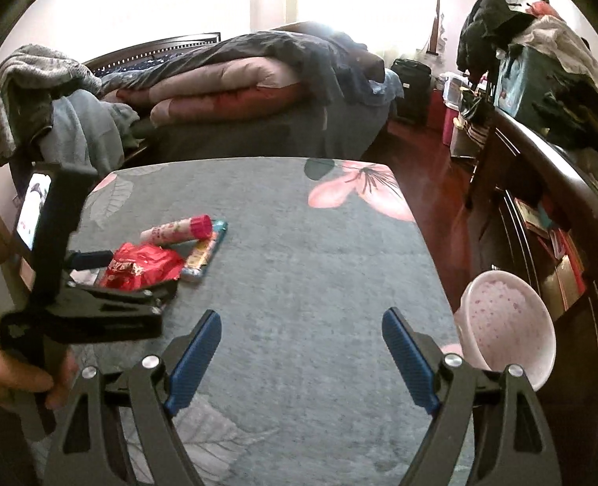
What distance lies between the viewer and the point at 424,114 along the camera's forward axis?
2.07 m

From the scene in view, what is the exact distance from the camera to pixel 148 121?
66.6cm

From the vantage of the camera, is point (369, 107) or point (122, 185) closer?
point (122, 185)

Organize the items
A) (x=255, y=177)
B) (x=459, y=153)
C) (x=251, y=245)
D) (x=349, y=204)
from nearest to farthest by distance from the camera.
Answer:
(x=251, y=245) < (x=349, y=204) < (x=255, y=177) < (x=459, y=153)

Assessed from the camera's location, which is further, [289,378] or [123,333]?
[289,378]

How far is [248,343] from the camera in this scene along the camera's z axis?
0.545ft

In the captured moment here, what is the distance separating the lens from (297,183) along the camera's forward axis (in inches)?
12.72

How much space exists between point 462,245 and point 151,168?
122.4cm

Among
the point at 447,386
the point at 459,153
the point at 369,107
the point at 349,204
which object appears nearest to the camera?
the point at 447,386

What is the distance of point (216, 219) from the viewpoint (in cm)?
26.9

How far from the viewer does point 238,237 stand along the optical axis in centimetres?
24.8

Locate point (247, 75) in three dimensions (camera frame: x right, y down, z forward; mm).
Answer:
(-118, -379, 446)

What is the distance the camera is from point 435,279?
205 mm

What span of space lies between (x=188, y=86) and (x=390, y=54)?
2.61 metres

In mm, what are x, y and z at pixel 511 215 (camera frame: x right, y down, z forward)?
(692, -93, 561)

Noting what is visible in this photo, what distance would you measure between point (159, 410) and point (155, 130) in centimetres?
90.8

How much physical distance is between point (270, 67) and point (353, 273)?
47.0cm

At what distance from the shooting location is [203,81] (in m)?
0.51

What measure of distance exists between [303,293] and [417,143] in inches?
85.85

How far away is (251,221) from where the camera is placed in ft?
0.87

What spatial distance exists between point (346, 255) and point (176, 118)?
68.9cm

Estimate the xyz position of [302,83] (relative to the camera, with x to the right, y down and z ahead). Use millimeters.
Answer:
(6, -374, 482)

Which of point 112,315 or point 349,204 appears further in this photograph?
point 349,204
